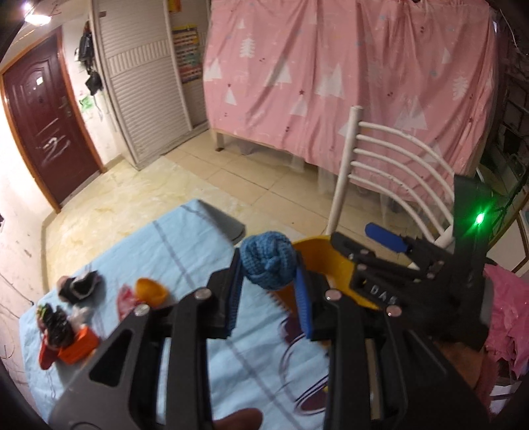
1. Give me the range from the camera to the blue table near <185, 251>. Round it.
about 27cm
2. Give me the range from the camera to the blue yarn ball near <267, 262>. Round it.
about 10cm
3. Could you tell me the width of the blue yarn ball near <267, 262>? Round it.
about 3cm
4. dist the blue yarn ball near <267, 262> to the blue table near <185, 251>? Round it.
about 20cm
